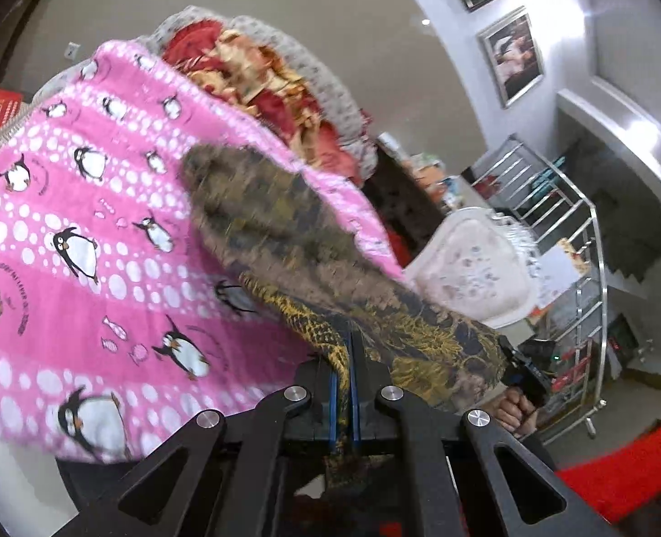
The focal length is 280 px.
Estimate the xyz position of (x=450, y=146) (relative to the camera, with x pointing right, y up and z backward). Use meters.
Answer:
(0.991, 1.022, -2.024)

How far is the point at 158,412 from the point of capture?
0.159m

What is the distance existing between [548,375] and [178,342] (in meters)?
0.549

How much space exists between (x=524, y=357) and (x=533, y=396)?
0.263 feet

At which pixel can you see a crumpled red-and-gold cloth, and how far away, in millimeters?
[271,84], 851 millimeters

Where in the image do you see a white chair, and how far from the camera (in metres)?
[474,274], 0.928 metres

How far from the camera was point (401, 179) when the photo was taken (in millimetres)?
1604

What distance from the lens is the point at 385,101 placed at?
1.535 metres

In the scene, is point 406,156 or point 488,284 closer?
point 488,284

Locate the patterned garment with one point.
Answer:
(298, 243)

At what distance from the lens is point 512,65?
142.2cm

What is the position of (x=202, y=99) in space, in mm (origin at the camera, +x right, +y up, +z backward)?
(-251, 328, -427)

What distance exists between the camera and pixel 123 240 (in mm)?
221

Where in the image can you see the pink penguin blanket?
[93,267]

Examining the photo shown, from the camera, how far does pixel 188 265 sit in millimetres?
280

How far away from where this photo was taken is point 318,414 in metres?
0.072

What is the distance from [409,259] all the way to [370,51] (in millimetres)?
1195

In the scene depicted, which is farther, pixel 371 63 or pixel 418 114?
pixel 418 114

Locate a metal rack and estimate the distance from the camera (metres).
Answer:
[567, 229], 1.993 metres

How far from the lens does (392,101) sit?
5.075 ft

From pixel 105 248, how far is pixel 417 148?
214.6 centimetres

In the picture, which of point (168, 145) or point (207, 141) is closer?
point (168, 145)
